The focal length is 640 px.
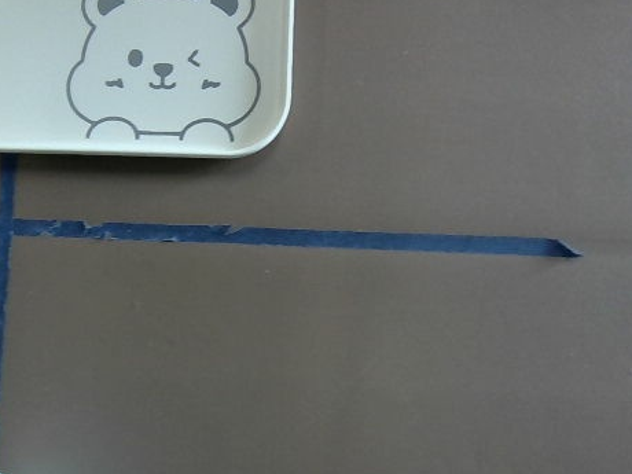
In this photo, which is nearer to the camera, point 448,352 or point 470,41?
point 448,352

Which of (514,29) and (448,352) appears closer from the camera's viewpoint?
(448,352)

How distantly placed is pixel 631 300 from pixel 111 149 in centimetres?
29.2

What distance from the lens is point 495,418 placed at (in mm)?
338

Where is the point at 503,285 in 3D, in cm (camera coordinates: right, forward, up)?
(10.0, 34.7, -2.6)

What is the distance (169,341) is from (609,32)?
0.296 metres

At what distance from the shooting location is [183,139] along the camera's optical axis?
0.361 meters

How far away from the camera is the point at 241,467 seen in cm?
33.7

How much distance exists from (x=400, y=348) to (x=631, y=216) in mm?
142

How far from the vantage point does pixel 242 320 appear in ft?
1.140

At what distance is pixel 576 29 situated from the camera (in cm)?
36.5

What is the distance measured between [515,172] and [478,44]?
75 millimetres

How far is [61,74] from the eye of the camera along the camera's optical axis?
1.207 feet

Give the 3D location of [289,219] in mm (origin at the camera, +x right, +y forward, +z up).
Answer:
(-15, 354, 10)

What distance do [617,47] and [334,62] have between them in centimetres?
15.5

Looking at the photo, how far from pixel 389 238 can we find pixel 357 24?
12.4 cm

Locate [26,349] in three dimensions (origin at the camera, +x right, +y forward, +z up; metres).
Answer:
(-0.163, 0.348, -0.064)

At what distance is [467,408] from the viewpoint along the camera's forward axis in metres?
0.339

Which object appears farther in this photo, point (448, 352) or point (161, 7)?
point (161, 7)

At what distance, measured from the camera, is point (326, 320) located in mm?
347

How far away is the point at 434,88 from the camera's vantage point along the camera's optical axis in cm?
36.3
